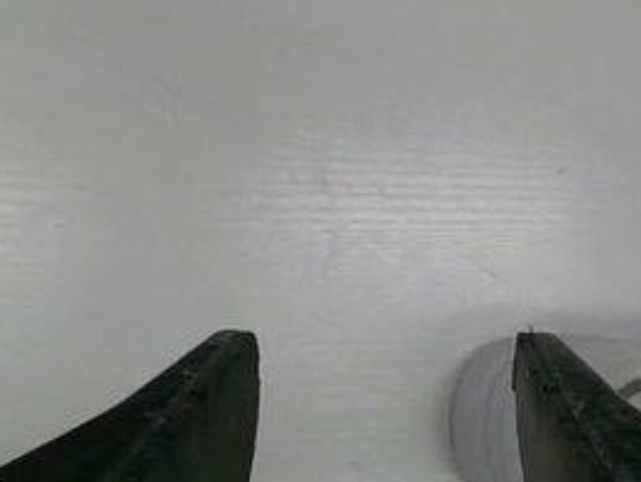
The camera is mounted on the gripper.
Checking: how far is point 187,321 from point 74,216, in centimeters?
5.4

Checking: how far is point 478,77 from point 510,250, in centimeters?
7.3

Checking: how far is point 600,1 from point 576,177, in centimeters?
8.1

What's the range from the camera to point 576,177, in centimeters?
40.2

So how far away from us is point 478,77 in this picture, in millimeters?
393

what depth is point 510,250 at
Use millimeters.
391

